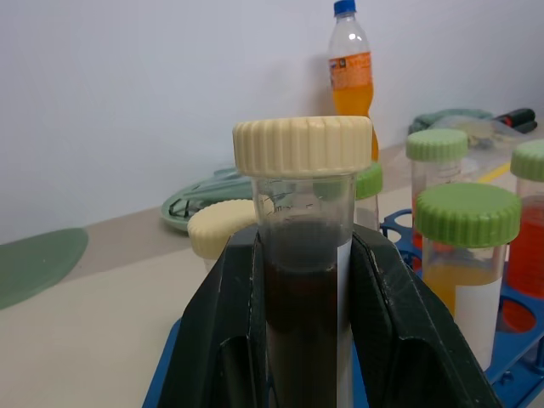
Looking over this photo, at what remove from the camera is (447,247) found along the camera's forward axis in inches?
4.82

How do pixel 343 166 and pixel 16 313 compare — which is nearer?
pixel 343 166

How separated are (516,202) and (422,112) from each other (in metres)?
0.592

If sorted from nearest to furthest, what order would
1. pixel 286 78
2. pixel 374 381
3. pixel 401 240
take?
1. pixel 374 381
2. pixel 401 240
3. pixel 286 78

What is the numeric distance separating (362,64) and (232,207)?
1.373 ft

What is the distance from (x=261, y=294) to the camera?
0.076 m

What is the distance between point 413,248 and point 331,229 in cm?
17.4

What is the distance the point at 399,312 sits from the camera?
0.060m

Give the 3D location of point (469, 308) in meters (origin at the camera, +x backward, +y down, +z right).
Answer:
(-0.129, 0.040, 0.076)

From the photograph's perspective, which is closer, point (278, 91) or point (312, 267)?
point (312, 267)

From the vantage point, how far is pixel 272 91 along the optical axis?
22.17 inches

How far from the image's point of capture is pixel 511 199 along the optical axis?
0.120 meters

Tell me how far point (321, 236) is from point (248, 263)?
0.017 metres

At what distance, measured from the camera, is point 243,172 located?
7.7 centimetres

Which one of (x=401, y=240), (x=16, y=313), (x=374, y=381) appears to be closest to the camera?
(x=374, y=381)

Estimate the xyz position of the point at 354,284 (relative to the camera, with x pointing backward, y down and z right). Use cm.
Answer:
(-8.0, 1.9, 1.9)

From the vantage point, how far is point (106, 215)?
21.51 inches

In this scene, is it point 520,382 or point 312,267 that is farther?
point 520,382

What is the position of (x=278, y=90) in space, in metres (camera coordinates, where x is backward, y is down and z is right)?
(-0.565, -0.192, 0.010)

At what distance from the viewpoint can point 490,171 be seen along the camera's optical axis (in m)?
0.447

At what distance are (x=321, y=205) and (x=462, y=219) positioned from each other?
69 mm

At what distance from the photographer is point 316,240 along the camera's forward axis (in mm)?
76

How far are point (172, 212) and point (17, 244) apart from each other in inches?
10.15
